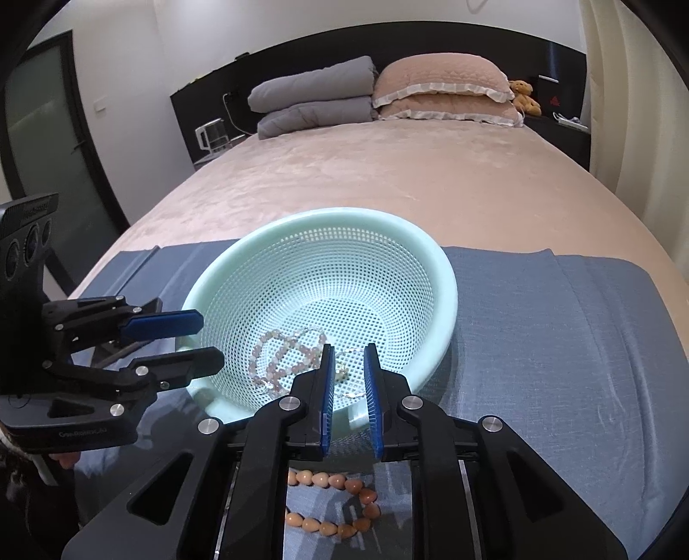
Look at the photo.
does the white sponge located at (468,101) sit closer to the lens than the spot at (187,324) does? Not in the image
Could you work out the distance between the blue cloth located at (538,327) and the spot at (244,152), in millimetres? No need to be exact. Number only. 1159
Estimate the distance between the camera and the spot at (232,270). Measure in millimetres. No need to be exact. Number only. 233
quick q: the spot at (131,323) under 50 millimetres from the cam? Nope
